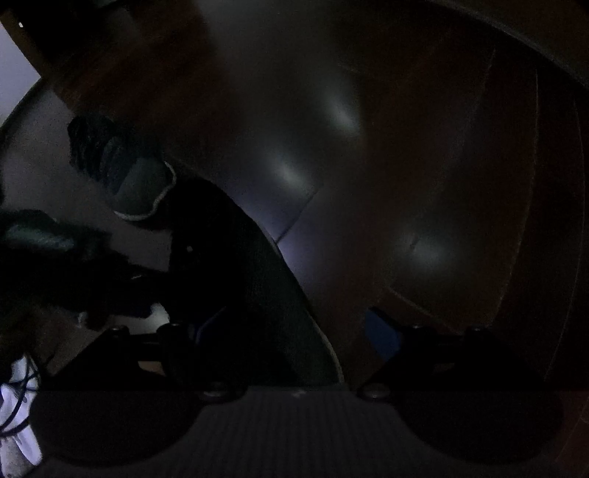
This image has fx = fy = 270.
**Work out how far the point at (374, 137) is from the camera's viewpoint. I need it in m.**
0.325 metres.

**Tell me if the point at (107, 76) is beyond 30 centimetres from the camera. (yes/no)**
Yes.

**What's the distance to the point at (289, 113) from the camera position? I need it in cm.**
35.9 centimetres.

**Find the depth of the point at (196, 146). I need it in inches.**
14.1 inches.

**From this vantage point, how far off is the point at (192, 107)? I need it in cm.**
40.0 centimetres.

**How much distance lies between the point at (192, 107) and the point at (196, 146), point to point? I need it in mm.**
105 millimetres.

